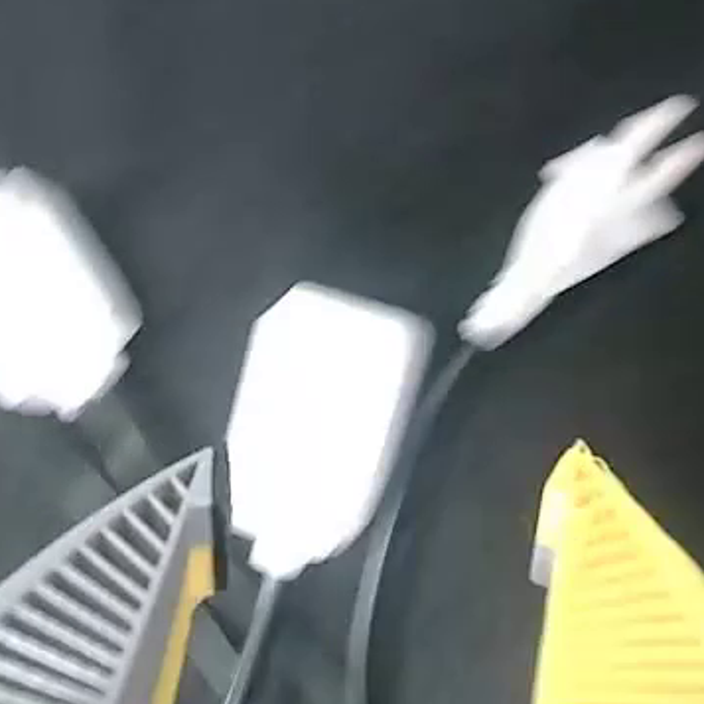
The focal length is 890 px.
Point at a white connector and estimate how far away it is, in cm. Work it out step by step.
Pixel: (602, 204)
Edges: (544, 166), (609, 265)
Size in pixels = √((609 - 544)² + (265 - 166)²) = 118 px
Real size ≈ 2.5 cm
Distance from the camera = focal length × real size / size in pixels = 890 × 2.5 / 118 = 18.9 cm
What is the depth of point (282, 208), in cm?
21.3
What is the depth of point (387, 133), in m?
0.21
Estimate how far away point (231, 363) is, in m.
0.21
